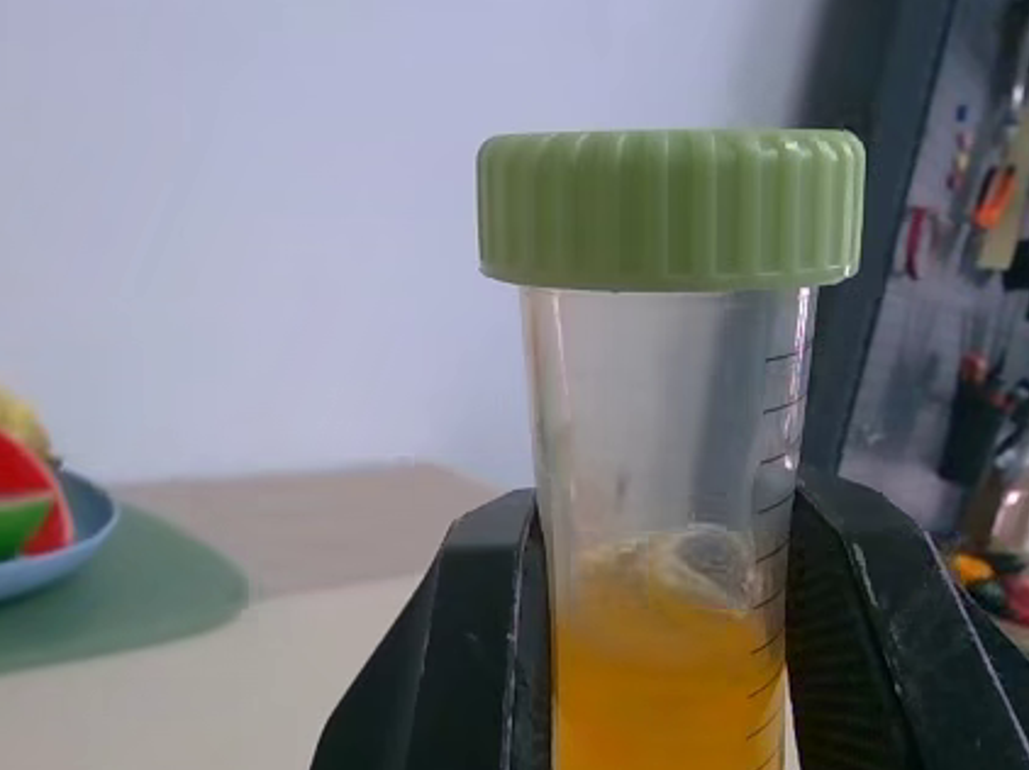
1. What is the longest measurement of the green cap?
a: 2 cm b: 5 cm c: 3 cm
c: 3 cm
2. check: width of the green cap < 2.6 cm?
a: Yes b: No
a: Yes
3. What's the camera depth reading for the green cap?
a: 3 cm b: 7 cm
b: 7 cm
